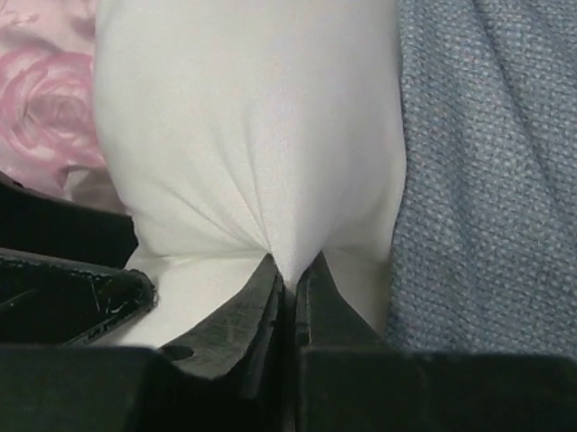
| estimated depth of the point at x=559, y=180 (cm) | 16 |
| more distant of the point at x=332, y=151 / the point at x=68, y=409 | point at x=332, y=151 |
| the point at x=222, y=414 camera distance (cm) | 5 |
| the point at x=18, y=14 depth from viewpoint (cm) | 41 |
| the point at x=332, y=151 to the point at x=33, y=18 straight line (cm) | 37 |
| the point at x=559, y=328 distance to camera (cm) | 15 |
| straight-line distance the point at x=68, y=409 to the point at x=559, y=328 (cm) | 15 |
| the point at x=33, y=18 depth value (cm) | 41 |
